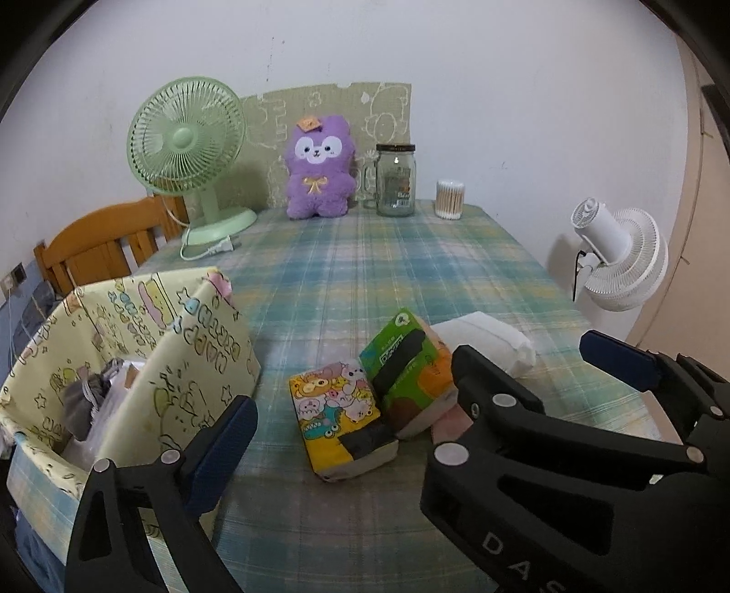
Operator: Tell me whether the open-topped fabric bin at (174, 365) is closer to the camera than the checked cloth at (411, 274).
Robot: yes
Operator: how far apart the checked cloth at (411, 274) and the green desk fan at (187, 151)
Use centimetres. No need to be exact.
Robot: 40
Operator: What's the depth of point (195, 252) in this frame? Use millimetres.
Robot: 426
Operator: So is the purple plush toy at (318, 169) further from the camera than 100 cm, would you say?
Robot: no
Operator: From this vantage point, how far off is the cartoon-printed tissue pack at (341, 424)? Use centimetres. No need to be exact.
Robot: 16
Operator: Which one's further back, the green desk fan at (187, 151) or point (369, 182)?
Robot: point (369, 182)
